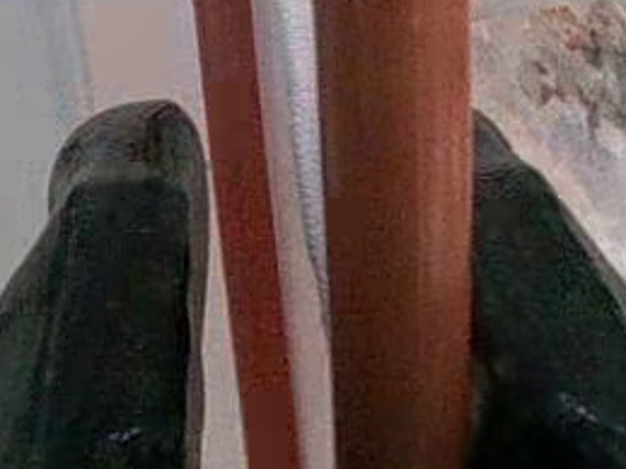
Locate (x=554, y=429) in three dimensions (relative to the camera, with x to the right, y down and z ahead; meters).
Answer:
(0.014, 0.011, 0.060)

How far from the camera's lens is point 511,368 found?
63mm

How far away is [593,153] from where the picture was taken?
1.013 meters

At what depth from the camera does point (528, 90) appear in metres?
0.972

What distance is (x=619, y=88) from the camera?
1024 mm

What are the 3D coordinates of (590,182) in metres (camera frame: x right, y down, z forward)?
(0.279, -0.055, 1.015)

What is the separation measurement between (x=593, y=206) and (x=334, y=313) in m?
0.992

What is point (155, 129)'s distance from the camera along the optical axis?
8.3 cm

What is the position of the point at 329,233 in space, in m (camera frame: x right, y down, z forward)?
(0.001, 0.000, 0.061)

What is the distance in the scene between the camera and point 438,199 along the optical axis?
5.8 cm

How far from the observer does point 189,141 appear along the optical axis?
8.4cm

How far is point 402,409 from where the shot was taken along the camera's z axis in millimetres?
63

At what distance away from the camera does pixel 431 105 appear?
57 millimetres
